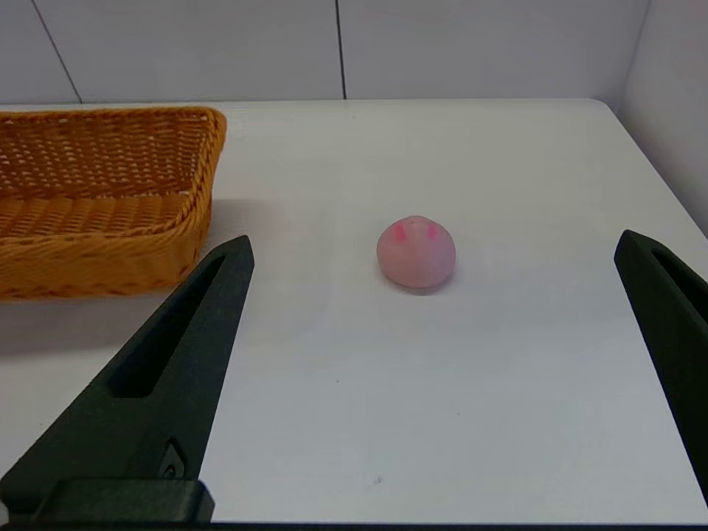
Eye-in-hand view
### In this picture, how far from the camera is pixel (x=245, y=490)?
293 millimetres

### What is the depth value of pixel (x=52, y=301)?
434 millimetres

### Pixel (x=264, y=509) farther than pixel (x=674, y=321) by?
192 millimetres

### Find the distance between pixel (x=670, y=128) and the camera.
540 millimetres

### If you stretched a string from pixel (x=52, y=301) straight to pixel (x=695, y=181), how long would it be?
649 millimetres

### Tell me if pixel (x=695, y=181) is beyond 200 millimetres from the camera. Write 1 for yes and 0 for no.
1

